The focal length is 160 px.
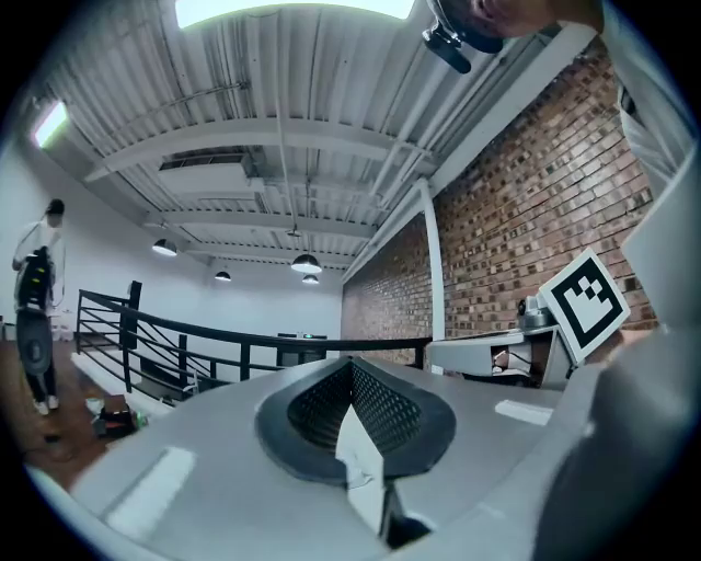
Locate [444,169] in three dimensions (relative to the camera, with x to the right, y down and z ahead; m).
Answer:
(0.943, -1.099, 1.368)

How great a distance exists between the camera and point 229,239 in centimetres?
410.5

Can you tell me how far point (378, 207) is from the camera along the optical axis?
2.161 m

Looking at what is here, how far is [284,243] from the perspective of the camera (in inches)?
176.47

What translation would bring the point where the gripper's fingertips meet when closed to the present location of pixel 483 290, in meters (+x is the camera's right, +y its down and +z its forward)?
(0.904, 0.037, 0.849)

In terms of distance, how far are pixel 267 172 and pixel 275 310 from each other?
16.164ft

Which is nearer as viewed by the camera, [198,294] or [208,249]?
[208,249]

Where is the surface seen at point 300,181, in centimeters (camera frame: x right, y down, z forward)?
(-64.7, -124.9, 191.7)

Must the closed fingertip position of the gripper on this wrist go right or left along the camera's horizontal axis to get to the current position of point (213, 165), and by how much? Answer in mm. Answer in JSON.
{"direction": "left", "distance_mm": 1588}

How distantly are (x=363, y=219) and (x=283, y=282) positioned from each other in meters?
4.195

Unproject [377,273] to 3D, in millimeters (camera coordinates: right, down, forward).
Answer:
(498, -84, 3075)

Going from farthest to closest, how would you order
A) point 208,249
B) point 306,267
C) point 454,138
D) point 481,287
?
point 208,249 → point 306,267 → point 454,138 → point 481,287

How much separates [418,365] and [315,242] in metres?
3.840

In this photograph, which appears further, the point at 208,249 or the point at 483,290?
the point at 208,249

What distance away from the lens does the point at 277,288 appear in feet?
19.327

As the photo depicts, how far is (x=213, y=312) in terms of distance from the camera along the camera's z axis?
5051 mm

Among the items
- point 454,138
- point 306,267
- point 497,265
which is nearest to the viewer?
point 497,265

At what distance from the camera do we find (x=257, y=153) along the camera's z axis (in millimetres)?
1584

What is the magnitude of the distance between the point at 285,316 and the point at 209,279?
131.02 inches

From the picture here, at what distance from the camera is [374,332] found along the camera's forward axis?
2.911 metres

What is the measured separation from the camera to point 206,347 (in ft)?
14.067

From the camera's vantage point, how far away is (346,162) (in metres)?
1.840

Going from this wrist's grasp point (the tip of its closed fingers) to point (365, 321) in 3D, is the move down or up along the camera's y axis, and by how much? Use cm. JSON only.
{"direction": "down", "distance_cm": 88.9}

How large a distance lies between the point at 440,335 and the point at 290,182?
91.95 inches

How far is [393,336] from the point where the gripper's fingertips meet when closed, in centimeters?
227.5

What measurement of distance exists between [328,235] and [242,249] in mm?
3141
